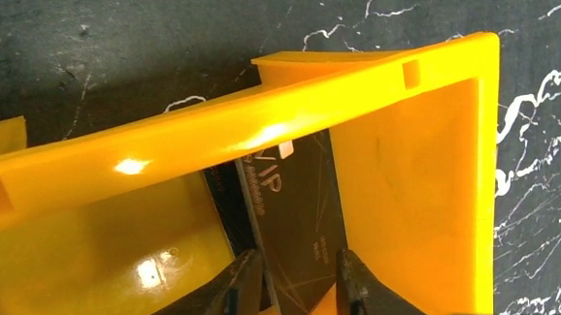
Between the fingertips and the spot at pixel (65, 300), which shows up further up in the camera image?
The fingertips
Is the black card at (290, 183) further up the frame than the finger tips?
Yes
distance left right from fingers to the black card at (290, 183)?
Left 0.2 cm
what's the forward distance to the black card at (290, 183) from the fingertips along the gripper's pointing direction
2.8 cm
